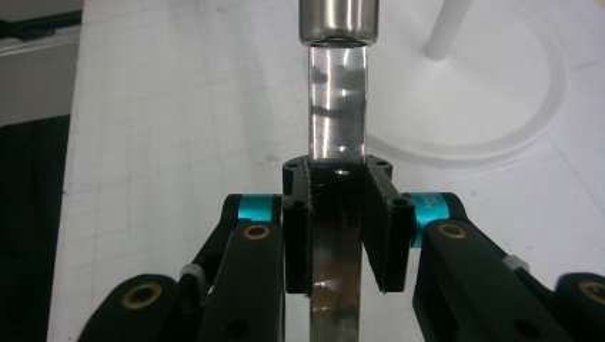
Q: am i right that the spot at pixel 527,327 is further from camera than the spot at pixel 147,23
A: nope
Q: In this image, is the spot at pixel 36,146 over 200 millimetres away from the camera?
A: yep
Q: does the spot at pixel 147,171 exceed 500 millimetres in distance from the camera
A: nope
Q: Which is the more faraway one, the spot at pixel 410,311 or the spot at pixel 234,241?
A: spot at pixel 410,311
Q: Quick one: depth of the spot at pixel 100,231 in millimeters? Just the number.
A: 220
